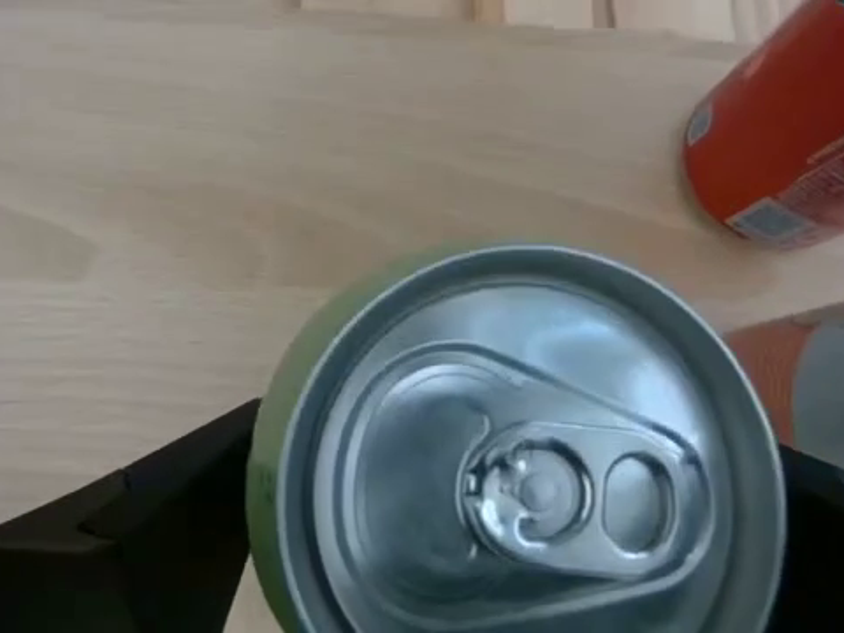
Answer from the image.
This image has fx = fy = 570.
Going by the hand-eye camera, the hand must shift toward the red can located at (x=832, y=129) up.
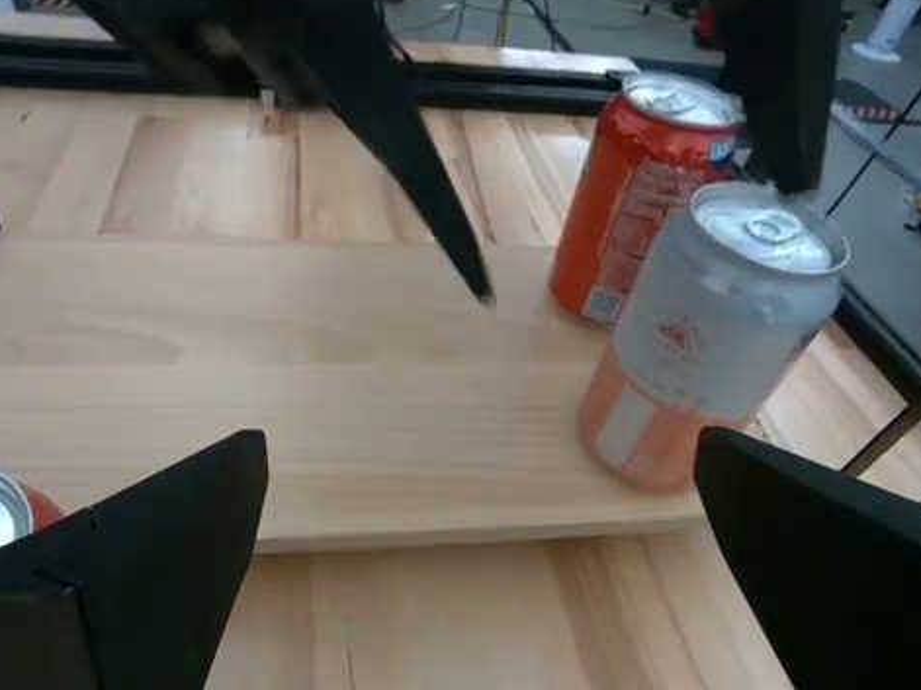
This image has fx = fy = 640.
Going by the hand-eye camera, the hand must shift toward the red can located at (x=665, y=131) up.
